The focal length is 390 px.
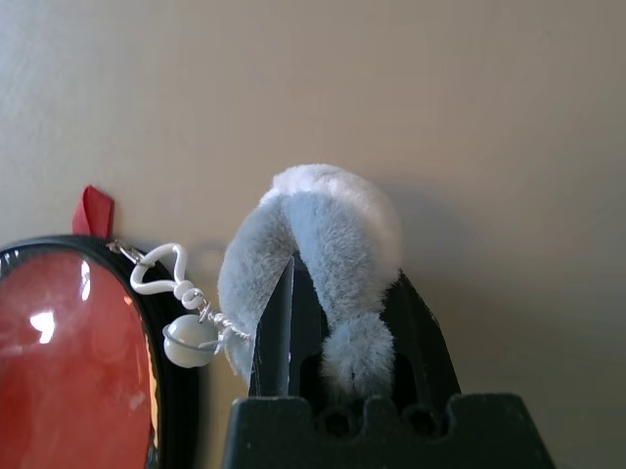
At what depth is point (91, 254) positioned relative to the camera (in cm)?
18.5

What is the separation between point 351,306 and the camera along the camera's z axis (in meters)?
0.094

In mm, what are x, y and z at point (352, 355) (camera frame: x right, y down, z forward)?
(10, 26, 84)

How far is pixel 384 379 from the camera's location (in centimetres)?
8.1

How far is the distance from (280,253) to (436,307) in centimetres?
5.6

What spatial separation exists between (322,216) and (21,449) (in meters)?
0.194

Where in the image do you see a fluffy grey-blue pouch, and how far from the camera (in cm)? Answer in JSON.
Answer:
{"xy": [324, 224], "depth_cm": 10.6}

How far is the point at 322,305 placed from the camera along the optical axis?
0.311ft

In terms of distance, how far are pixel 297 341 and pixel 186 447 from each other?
10.5 centimetres

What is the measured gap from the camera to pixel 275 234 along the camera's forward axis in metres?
0.115

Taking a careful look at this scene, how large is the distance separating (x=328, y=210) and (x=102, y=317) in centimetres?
13.5

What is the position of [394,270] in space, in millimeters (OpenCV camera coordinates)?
(24, 10, 104)

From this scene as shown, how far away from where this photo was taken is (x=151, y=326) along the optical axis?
16.2cm

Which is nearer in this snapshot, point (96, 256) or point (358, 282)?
point (358, 282)

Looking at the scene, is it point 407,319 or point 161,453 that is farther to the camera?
point 161,453

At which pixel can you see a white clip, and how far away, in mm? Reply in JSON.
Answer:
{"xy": [161, 279], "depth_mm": 174}

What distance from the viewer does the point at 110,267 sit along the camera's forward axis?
0.579ft

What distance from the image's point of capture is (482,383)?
4.65 inches

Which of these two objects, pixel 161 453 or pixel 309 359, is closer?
pixel 309 359
